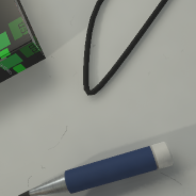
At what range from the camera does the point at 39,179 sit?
14.7 cm

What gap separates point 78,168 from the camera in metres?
0.134

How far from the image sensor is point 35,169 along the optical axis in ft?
0.490

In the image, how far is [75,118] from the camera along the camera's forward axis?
15.6 cm

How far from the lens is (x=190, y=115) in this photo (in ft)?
0.472
